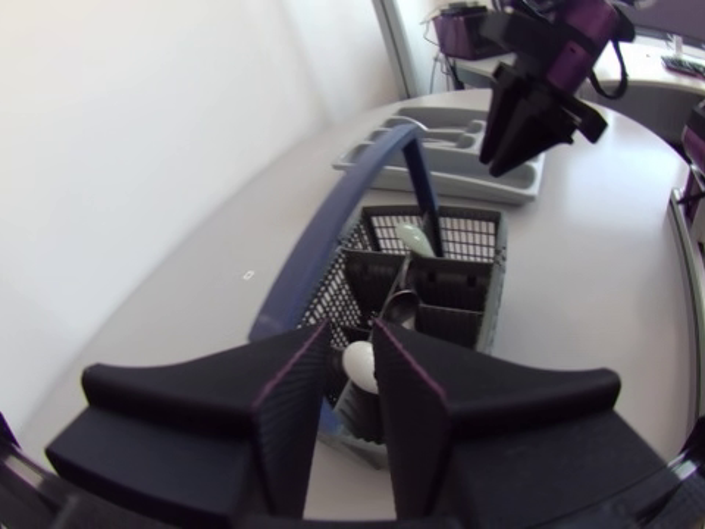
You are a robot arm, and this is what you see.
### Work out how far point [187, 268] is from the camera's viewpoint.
59.6 cm.

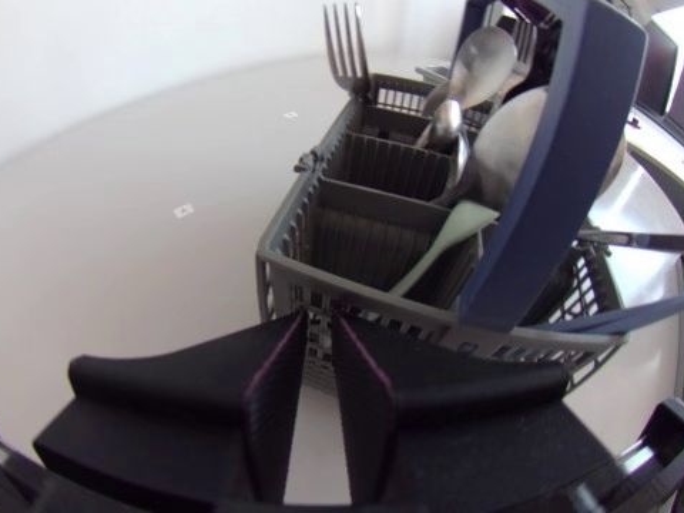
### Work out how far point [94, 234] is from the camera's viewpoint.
24.3 cm.

